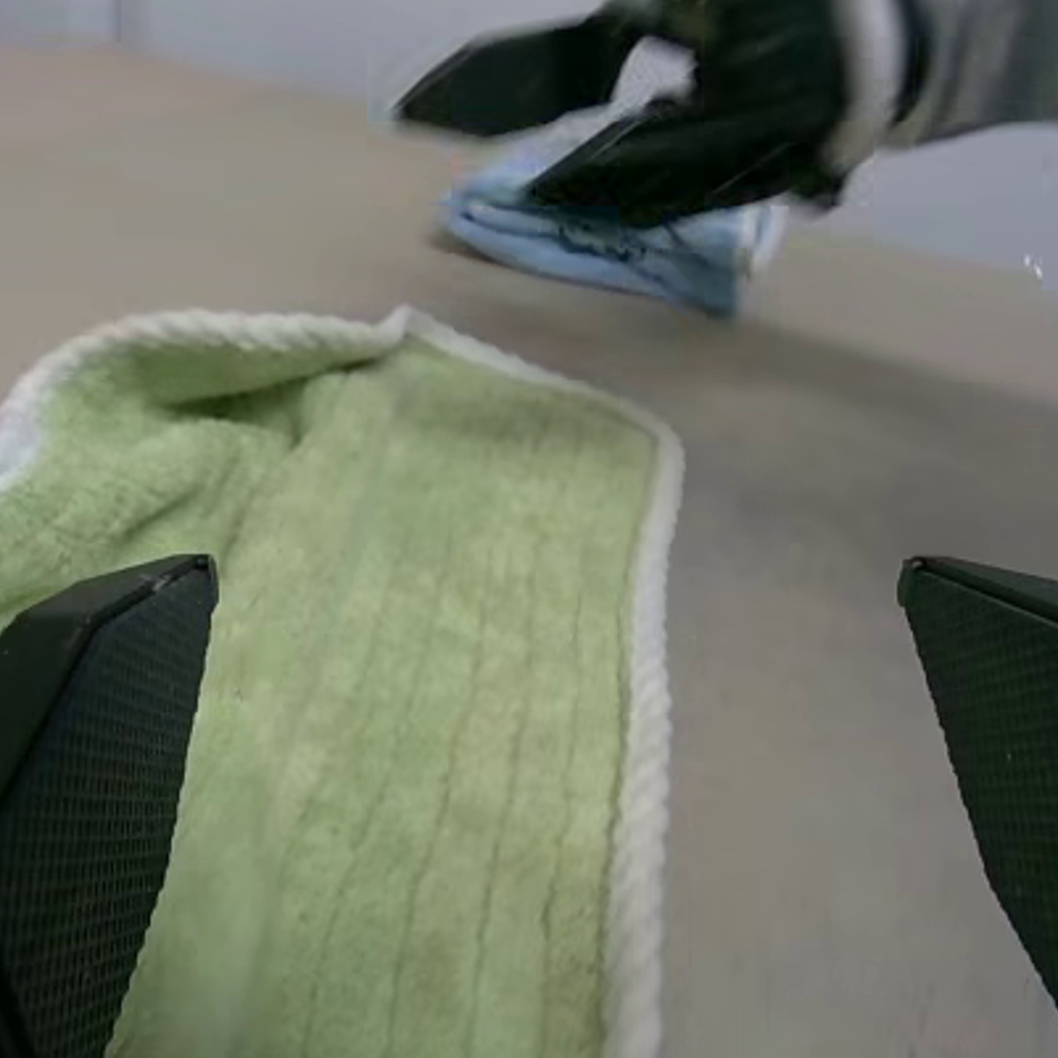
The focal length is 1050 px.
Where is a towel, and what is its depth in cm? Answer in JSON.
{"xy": [695, 262], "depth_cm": 45.3}
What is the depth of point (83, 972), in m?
0.07
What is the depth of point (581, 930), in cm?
16.3
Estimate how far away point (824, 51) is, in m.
0.28
